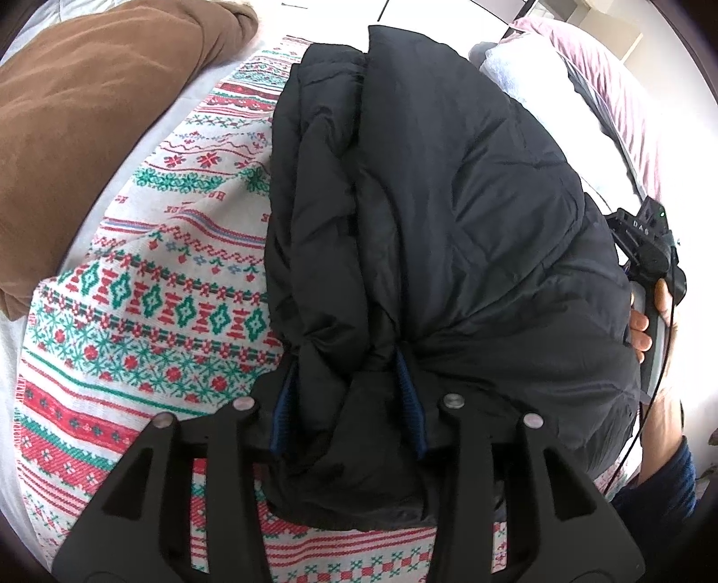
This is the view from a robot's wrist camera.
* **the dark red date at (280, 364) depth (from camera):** no dark red date in view
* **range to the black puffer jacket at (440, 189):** 121 mm
